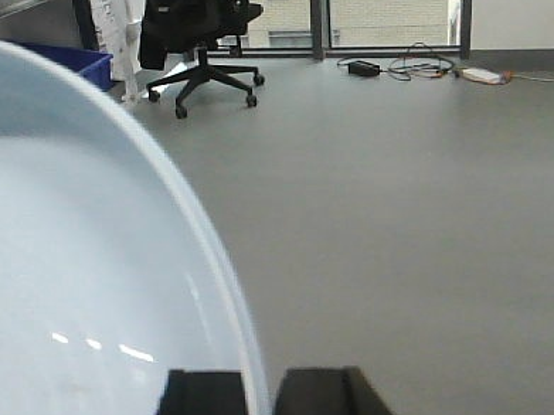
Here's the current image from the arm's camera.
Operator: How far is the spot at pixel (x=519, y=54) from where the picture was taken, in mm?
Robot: 3568 millimeters
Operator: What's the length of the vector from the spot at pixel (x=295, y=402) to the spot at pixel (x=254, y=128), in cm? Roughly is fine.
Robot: 311 centimeters
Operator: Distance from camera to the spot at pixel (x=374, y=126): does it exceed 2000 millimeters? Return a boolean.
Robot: True
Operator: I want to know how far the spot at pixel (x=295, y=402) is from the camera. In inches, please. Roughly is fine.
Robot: 4 inches
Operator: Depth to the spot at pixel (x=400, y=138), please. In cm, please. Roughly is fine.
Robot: 291 centimeters
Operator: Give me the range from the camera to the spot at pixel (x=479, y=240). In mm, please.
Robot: 2105 millimeters
